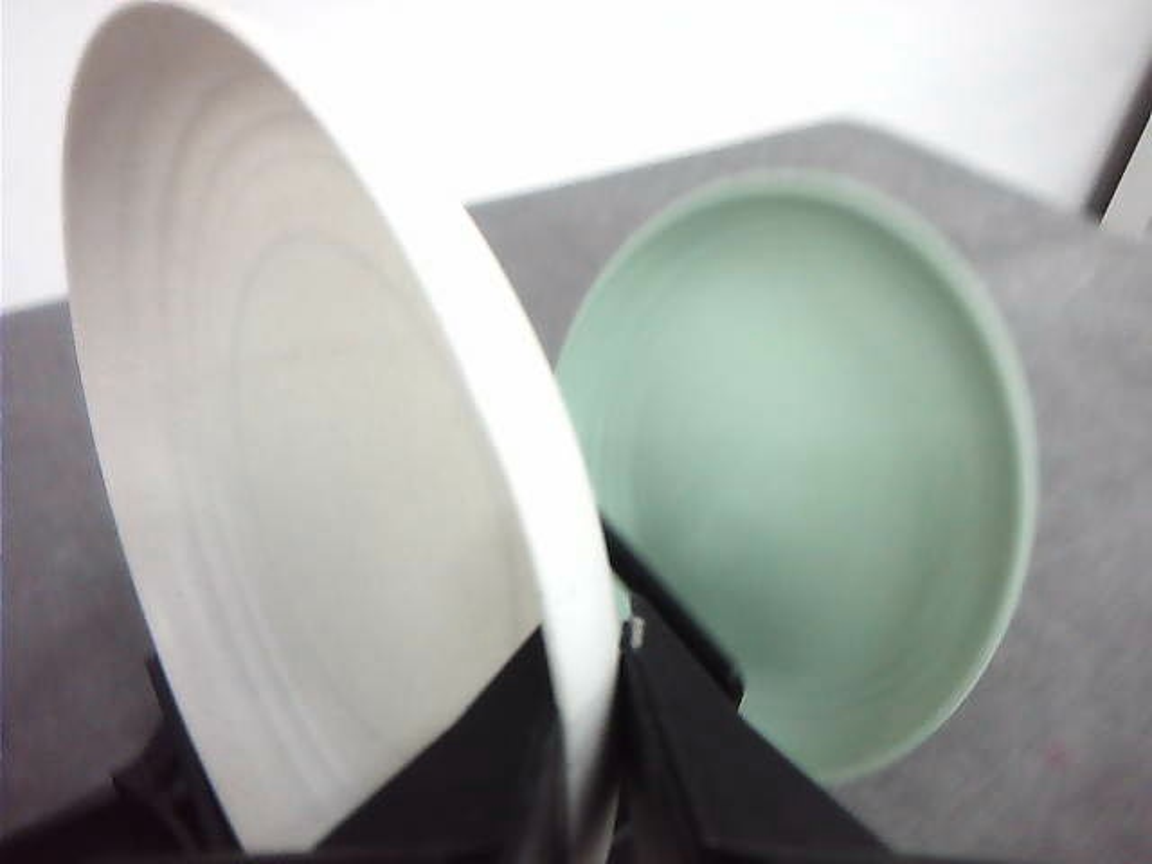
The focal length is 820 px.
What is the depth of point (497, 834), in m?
0.07
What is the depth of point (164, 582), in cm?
23.8
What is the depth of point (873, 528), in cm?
28.4
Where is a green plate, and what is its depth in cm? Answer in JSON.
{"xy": [794, 387], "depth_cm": 30.6}
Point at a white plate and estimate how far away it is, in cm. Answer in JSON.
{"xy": [346, 477], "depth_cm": 18.5}
